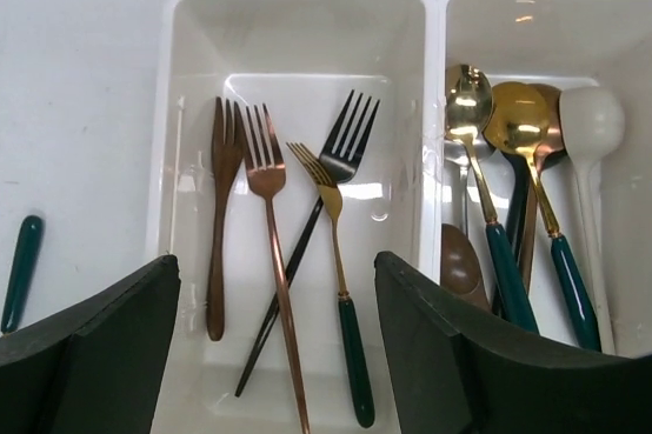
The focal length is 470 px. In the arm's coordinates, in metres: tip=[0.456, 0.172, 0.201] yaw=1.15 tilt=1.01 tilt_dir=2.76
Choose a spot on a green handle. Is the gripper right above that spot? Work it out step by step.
Green handle: pixel (363, 399)
Where the gripper would land: (303, 265)
Gap right in the picture ≈ 0.038 m
Gap up in the picture ≈ -0.085 m
Picture right, in the arm's axes = (cos(yaw), sin(yaw)) = (cos(1.15), sin(1.15)) = (0.408, 0.913)
Picture up, in the arm's axes = (-sin(yaw), cos(yaw)) = (-0.913, 0.408)
Move = gap right × picture right + gap up × picture up = 0.038 × (0.408, 0.913) + (-0.085) × (-0.913, 0.408) = (0.093, 0.000) m
Target = tip + move = (0.456, 0.172) + (0.093, 0.000) = (0.549, 0.172) m
Length of the move = √(0.093² + 0.000²) = 0.093 m
Lined up (within 0.02 m)? 0.093 ≥ 0.02, so no
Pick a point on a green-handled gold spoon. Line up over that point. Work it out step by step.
Green-handled gold spoon: pixel (470, 105)
Where the gripper would land: (303, 265)
Gap right in the picture ≈ 0.101 m
Gap up in the picture ≈ 0.091 m
Picture right, in the arm's axes = (cos(yaw), sin(yaw)) = (cos(1.15), sin(1.15)) = (0.408, 0.913)
Picture up, in the arm's axes = (-sin(yaw), cos(yaw)) = (-0.913, 0.408)
Move = gap right × picture right + gap up × picture up = 0.101 × (0.408, 0.913) + 0.091 × (-0.913, 0.408) = (-0.042, 0.129) m
Target = tip + move = (0.456, 0.172) + (-0.042, 0.129) = (0.414, 0.301) m
Length of the move = √((-0.042)² + 0.129²) = 0.136 m
Lined up before the move (within 0.02 m)? 0.136 ≥ 0.02, so no
